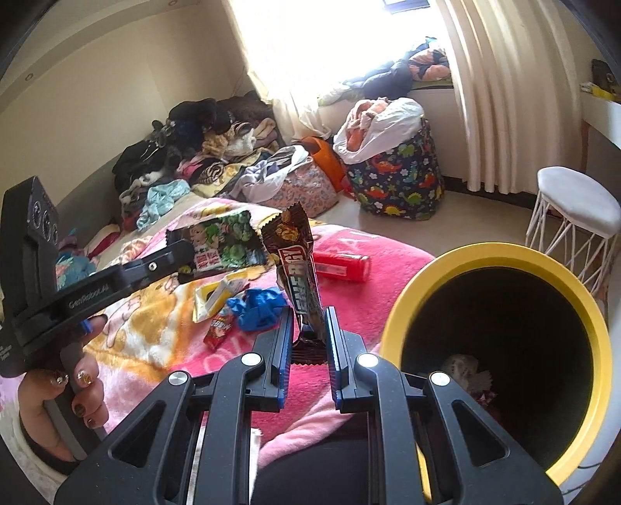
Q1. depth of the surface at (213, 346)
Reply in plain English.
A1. Relative to the camera, the surface at (213, 346) sits at a depth of 28.2 cm.

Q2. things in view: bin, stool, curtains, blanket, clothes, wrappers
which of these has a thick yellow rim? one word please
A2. bin

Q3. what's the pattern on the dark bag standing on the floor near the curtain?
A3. it's covered in a colorful print with red, yellow and green shapes on a dark background.

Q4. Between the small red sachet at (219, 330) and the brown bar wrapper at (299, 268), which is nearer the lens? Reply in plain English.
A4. Of the brown bar wrapper at (299, 268) and the small red sachet at (219, 330), the camera is closer to the brown bar wrapper.

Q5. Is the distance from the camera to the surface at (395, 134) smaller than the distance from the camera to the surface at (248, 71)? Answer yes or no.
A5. yes

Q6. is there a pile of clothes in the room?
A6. yes, there is

